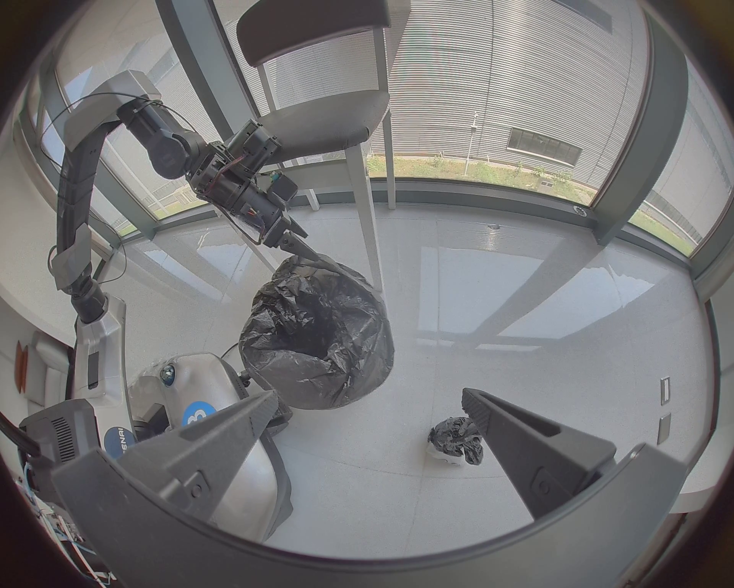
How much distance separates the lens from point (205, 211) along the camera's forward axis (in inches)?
36.82

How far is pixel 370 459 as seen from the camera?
389 millimetres

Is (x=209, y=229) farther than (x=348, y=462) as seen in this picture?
Yes

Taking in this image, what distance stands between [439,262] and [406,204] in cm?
31.0

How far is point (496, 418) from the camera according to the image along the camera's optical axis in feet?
0.198

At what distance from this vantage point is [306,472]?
0.386 metres

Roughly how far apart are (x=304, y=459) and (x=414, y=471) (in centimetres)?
27.8

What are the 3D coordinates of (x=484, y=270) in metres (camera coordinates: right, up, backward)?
(0.382, 0.075, -0.572)

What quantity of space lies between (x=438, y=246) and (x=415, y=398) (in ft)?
1.573

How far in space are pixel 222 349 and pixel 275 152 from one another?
25.29 inches

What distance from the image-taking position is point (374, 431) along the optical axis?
1.384 ft

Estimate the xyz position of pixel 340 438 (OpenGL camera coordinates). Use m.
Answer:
(-0.061, -0.356, -0.422)

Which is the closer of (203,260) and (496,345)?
(496,345)

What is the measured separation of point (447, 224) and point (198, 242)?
4.191ft

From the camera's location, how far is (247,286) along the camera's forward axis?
681 millimetres

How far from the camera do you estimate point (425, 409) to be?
43.0 centimetres

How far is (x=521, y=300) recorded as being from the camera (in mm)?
504

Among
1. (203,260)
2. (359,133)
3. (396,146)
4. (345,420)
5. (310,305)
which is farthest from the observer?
(203,260)

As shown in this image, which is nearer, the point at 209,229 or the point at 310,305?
the point at 310,305

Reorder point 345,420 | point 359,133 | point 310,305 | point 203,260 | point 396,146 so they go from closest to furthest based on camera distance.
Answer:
1. point 359,133
2. point 310,305
3. point 345,420
4. point 396,146
5. point 203,260

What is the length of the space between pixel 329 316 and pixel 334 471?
1.330 feet

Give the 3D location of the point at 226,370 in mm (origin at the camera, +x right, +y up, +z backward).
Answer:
(-283, -155, -336)

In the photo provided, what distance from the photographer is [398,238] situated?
686 millimetres
